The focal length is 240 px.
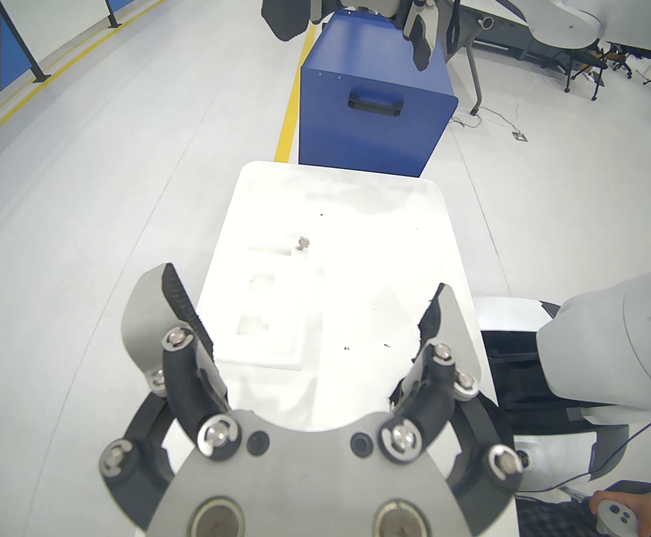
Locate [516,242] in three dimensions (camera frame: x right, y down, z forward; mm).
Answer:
(1298, -194, 1480)

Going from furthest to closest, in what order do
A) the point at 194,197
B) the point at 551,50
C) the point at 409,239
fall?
the point at 551,50 > the point at 194,197 > the point at 409,239

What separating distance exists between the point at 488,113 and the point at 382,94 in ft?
8.177

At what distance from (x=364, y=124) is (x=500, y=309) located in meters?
0.765

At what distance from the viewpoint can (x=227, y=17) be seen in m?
2.998

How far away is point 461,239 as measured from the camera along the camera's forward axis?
1.457 m

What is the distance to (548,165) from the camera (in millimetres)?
1919

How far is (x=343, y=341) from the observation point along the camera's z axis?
1.571ft

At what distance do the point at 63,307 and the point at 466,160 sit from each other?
270.0 cm

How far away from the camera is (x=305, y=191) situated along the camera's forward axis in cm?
68.2

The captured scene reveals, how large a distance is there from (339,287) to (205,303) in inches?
10.90

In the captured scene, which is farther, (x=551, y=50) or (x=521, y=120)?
(x=551, y=50)

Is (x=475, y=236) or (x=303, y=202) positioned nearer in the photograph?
(x=303, y=202)

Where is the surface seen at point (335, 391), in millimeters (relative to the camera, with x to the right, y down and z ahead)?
(44, 212, 434)

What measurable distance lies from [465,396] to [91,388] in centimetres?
133.5

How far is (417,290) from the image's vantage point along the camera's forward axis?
54.7 centimetres

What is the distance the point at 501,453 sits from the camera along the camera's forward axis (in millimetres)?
62

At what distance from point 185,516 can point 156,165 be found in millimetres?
1970

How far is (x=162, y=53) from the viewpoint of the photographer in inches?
94.20

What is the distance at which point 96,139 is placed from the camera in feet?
5.469

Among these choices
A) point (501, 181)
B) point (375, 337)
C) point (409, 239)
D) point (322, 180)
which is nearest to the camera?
point (375, 337)

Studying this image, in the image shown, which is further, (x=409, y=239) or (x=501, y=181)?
(x=501, y=181)

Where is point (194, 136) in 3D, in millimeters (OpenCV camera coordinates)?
(-851, -999, 1731)
